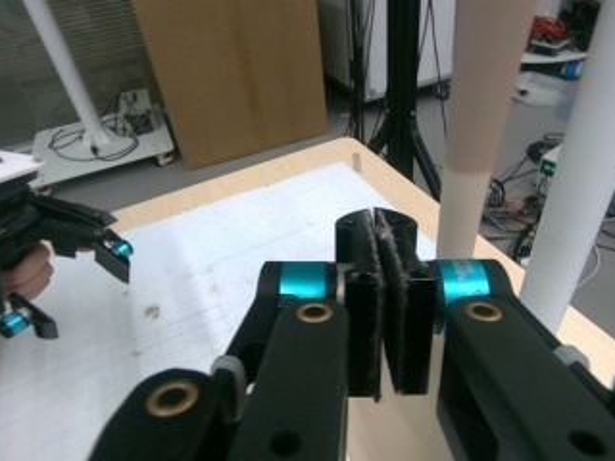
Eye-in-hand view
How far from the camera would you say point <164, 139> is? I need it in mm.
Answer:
2095 mm.
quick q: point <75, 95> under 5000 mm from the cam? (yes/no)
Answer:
Yes.
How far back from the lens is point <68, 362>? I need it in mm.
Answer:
446 mm.
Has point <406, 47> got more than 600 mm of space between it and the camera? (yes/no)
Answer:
Yes.
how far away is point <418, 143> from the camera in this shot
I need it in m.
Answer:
1.495 m.
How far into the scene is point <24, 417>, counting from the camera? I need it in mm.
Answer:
402 mm.
